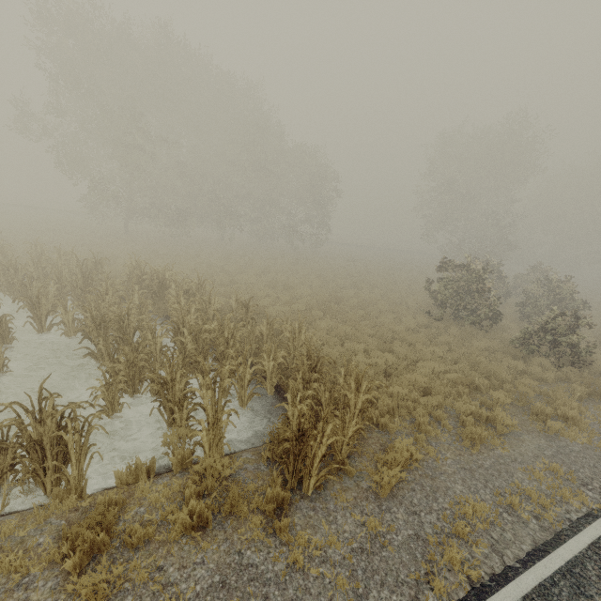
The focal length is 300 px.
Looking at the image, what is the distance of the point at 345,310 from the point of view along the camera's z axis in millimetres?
15703

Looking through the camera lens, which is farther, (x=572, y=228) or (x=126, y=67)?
(x=572, y=228)

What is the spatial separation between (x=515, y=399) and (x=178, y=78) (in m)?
30.5

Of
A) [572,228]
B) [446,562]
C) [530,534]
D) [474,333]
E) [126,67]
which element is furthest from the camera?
[572,228]

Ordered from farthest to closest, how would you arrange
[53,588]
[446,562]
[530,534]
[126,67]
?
[126,67] > [530,534] > [446,562] > [53,588]

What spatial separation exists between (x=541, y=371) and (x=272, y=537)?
11871mm

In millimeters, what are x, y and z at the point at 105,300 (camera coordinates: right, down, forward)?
(-6743, -16, 10398)

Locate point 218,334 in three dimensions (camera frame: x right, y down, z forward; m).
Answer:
(-2.24, 0.94, 8.20)

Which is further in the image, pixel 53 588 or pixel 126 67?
pixel 126 67

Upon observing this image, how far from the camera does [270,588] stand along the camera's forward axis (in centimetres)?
386

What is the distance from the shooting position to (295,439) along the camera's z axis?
495 cm

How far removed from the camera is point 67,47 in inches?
830

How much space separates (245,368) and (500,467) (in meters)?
6.06

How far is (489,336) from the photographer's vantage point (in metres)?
14.9

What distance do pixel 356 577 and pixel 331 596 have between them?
442mm

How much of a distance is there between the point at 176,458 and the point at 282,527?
7.63 feet

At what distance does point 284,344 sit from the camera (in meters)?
9.88

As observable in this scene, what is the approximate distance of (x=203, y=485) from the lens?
15.8 ft

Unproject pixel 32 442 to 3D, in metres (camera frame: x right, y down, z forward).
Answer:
(-4.33, 2.30, 4.85)

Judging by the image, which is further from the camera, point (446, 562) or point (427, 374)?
point (427, 374)

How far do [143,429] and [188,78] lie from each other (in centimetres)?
2822

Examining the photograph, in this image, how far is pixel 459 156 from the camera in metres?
33.7
